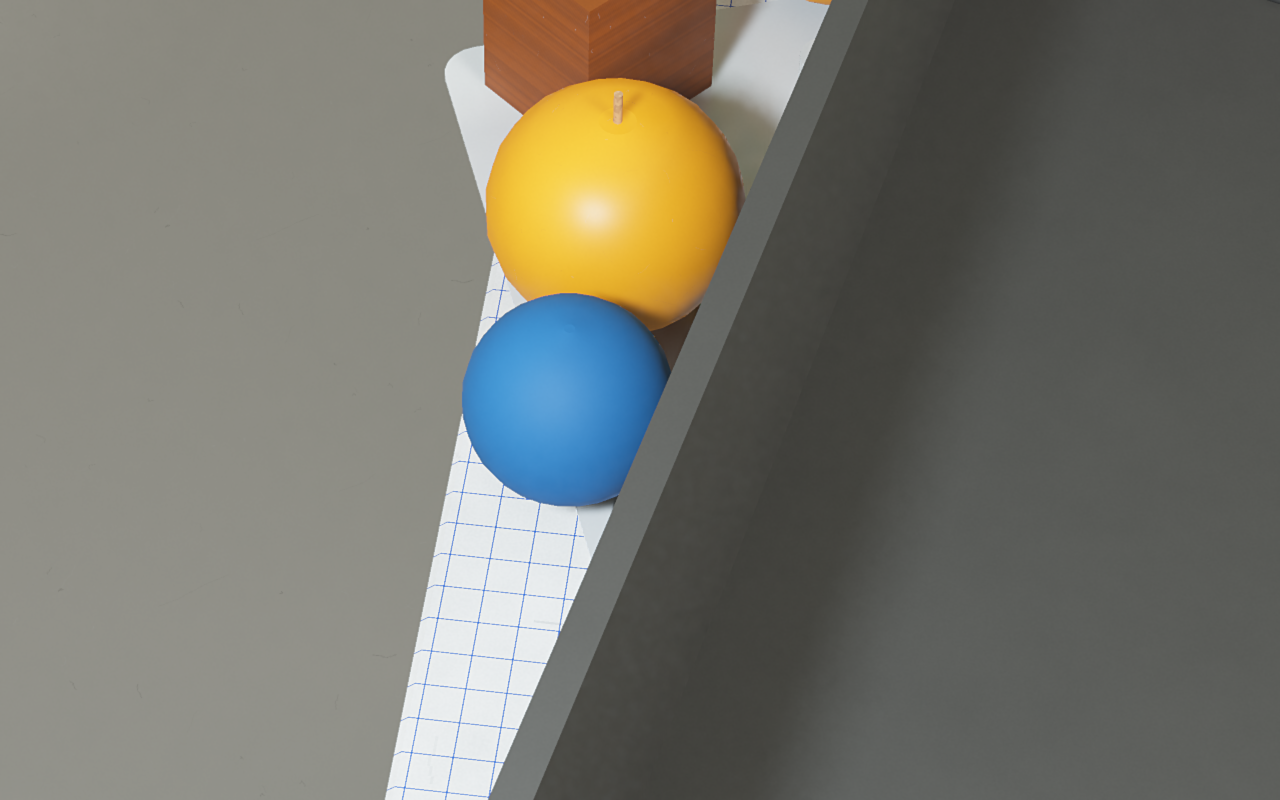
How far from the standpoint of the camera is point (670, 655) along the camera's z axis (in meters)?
0.788

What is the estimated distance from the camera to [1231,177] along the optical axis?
951 millimetres

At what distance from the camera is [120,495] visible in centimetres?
190.2

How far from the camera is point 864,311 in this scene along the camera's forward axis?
91.2 centimetres

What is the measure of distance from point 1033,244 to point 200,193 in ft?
3.959

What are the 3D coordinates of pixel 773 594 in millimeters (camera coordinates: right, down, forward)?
(35, 52, 845)

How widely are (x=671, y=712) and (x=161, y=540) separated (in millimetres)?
1106

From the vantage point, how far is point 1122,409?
890mm

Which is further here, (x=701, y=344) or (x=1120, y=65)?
(x=1120, y=65)

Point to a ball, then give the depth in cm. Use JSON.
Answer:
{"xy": [563, 397], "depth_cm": 82.4}

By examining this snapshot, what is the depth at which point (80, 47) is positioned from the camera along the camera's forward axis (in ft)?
7.059

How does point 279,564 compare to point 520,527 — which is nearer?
point 520,527

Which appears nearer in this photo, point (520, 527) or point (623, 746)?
point (623, 746)

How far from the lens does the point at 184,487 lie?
1.907 m

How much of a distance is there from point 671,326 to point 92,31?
133.0 cm

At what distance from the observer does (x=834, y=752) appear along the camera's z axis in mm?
813

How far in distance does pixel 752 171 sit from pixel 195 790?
0.910 m

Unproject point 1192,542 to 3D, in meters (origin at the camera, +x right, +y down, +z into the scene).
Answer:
(0.149, 0.039, 0.860)
